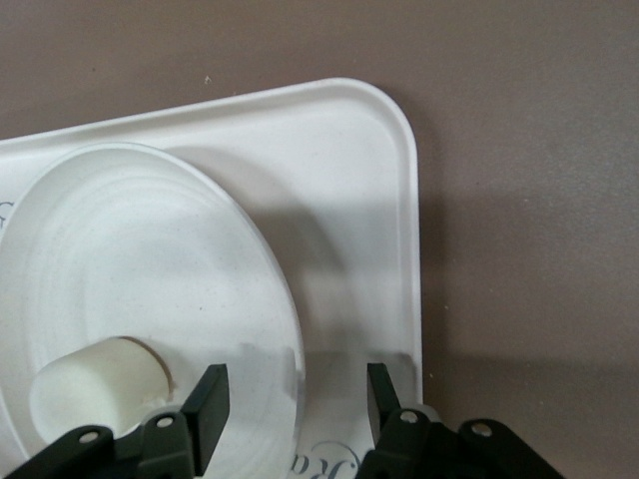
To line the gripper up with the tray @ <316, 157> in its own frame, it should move 0.8 cm to the right and 9.5 cm up.
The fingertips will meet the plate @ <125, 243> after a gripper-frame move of 9.7 cm to the left, 5.2 cm up and 5.5 cm forward.
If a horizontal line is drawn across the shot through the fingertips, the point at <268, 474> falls below it.
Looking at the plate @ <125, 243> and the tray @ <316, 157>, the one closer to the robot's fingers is the tray.
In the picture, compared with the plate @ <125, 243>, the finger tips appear lower.
